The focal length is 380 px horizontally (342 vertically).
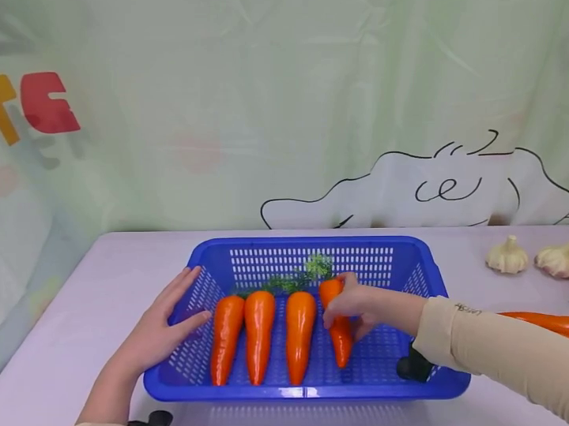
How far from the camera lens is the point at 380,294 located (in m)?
0.389

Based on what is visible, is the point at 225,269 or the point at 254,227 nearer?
the point at 225,269

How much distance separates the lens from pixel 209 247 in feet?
1.893

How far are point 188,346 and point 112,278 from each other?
28.0cm

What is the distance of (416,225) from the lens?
73.0 centimetres

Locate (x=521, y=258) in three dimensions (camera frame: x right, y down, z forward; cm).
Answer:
(39.1, 8.2, 58.4)

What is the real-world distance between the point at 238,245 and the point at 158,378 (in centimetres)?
23.4

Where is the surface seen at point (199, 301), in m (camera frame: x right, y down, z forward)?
(-0.116, 0.136, 0.529)

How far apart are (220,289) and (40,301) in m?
0.283

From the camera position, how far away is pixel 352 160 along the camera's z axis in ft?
2.059

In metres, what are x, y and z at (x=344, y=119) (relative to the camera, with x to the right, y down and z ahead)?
(0.091, -0.154, 0.571)

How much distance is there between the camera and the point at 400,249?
54.7cm

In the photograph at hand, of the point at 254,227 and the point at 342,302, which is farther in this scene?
the point at 254,227

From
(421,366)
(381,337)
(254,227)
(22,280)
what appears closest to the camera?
(421,366)

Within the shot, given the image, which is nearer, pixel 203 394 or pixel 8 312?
pixel 203 394

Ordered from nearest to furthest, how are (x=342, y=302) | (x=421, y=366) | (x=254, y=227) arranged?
(x=421, y=366)
(x=342, y=302)
(x=254, y=227)

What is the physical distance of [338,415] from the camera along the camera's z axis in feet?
1.440

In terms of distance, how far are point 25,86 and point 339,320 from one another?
1.881 feet

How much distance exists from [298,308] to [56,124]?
20.10 inches

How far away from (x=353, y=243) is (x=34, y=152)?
50.4 cm

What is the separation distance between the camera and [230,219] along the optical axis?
0.764 metres

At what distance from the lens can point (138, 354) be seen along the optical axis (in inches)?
15.83

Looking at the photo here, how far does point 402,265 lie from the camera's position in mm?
555
